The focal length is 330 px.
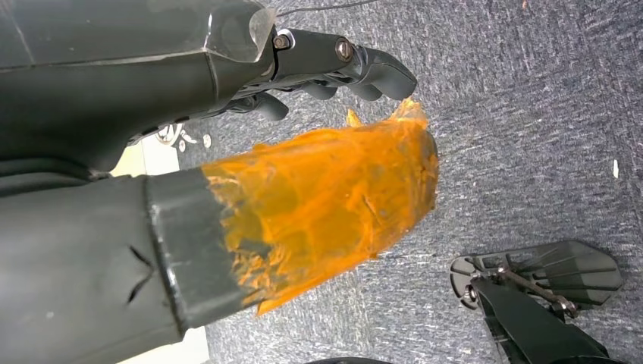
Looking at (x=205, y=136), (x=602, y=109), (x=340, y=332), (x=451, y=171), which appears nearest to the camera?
(x=602, y=109)

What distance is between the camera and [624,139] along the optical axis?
16.49 inches

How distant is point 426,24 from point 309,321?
0.740 metres

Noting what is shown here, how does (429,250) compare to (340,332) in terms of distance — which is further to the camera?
(340,332)

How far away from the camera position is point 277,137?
881mm

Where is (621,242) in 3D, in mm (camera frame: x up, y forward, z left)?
(-77, 431, -397)

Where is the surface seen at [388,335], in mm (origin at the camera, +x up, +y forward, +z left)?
(-323, 701, -144)

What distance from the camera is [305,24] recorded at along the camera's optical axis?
0.776 meters

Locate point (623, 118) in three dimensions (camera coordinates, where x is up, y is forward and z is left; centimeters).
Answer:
(8.5, 41.8, -38.9)

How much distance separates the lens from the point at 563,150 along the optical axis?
0.463 m

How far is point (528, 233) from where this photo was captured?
0.501 m

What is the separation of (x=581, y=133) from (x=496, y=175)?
0.406 ft

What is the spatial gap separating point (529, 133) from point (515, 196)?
3.86 inches

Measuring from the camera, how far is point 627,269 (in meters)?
0.430

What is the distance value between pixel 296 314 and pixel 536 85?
0.756 meters

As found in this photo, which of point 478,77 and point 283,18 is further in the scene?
point 283,18

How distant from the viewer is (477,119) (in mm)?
540

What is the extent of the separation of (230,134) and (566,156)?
0.847m

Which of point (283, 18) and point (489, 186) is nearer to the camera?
point (489, 186)

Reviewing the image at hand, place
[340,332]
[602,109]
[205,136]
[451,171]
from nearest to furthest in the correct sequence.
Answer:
[602,109] → [451,171] → [340,332] → [205,136]

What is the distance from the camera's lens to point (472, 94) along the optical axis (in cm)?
54.3

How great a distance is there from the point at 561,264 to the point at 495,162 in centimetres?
17.3

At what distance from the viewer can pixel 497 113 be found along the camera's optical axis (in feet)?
1.698
